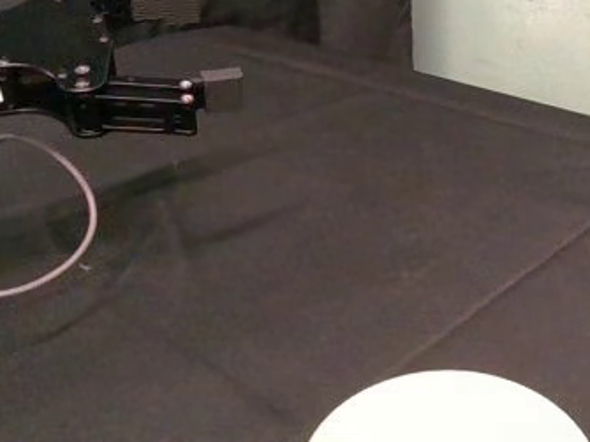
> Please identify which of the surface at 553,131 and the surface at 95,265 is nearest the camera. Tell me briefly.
Looks like the surface at 95,265.
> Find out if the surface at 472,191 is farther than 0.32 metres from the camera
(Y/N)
Y.
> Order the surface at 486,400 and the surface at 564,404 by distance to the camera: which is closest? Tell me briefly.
The closer one is the surface at 486,400.
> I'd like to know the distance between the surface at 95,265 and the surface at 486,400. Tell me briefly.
The distance is about 0.289 metres.
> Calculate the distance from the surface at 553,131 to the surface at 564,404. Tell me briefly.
Best guess: 0.278 metres.
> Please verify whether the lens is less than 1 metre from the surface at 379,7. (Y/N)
Y.
